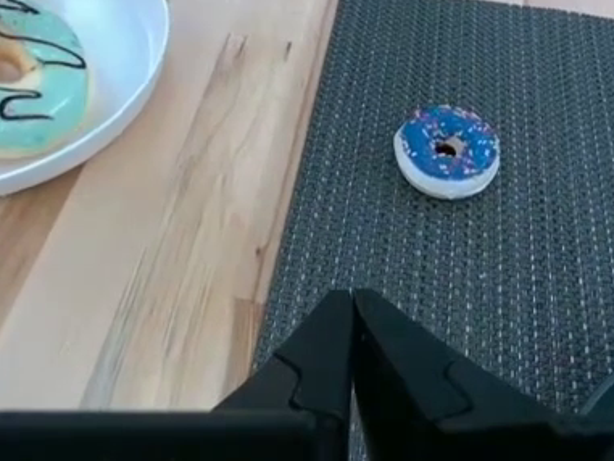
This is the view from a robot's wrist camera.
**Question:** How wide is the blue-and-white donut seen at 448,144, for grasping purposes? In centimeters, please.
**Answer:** about 4.7 cm

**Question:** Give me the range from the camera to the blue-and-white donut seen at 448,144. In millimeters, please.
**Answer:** about 248 mm

